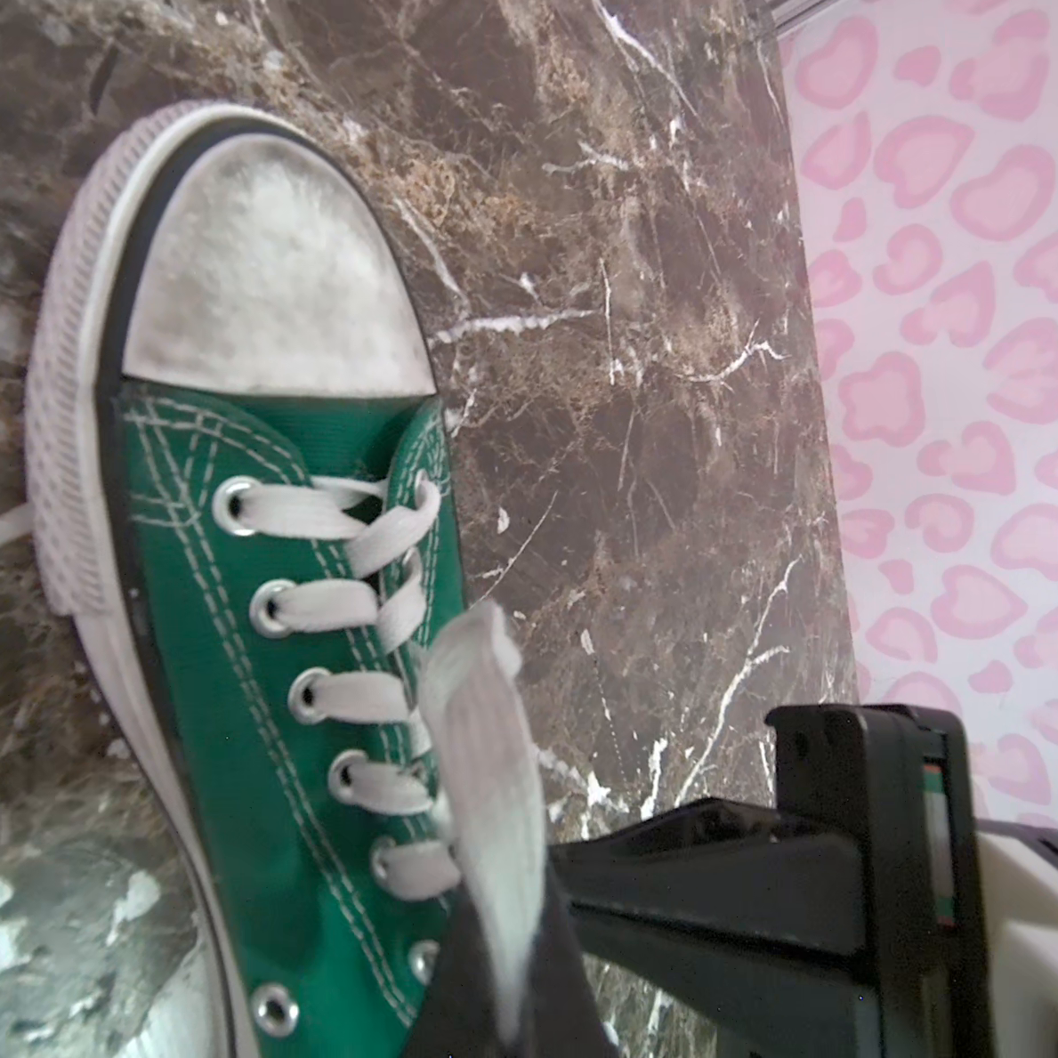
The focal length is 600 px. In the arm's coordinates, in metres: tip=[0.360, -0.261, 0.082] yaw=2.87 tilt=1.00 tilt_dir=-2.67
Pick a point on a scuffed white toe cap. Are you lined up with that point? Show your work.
Scuffed white toe cap: at (272, 307)
Spot straight below the gripper: (370, 825)
Gap right in the image ≈ -0.025 m
Gap up in the image ≈ 0.089 m
Image right, in the arm's axes = (cos(yaw), sin(yaw)) = (cos(2.87), sin(2.87)) = (-0.963, 0.268)
Image up, in the arm's axes = (-sin(yaw), cos(yaw)) = (-0.268, -0.963)
Move = gap right * image right + gap up * image up = -0.025 * (-0.963, 0.268) + 0.089 * (-0.268, -0.963) = (0.000, -0.092) m
Goal = tip + move = (0.360, -0.261) + (0.000, -0.092) = (0.360, -0.353) m
Distance to move = sqrt(0.000^2 + (-0.092)^2) = 0.092 m
Lined up (within 0.02 m)? 0.092 >= 0.02, so no
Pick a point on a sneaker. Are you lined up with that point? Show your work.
Sneaker: at (249, 540)
Spot straight below the gripper: (370, 825)
Gap right in the image ≈ -0.025 m
Gap up in the image ≈ 0.049 m
Image right, in the arm's axes = (cos(yaw), sin(yaw)) = (cos(2.87), sin(2.87)) = (-0.963, 0.268)
Image up, in the arm's axes = (-sin(yaw), cos(yaw)) = (-0.268, -0.963)
Move = gap right * image right + gap up * image up = -0.025 * (-0.963, 0.268) + 0.049 * (-0.268, -0.963) = (0.011, -0.054) m
Goal = tip + move = (0.360, -0.261) + (0.011, -0.054) = (0.371, -0.315) m
Distance to move = sqrt(0.011^2 + (-0.054)^2) = 0.055 m
Lined up (within 0.02 m)? 0.055 >= 0.02, so no
